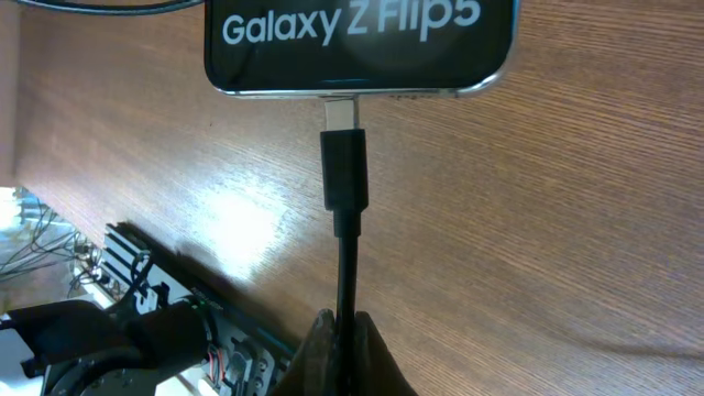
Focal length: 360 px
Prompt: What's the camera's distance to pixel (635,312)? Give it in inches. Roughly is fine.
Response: 8 in

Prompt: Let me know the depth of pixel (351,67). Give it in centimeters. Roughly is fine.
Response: 7 cm

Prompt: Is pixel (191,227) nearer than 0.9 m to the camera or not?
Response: Yes

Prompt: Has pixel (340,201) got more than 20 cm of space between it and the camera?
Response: No

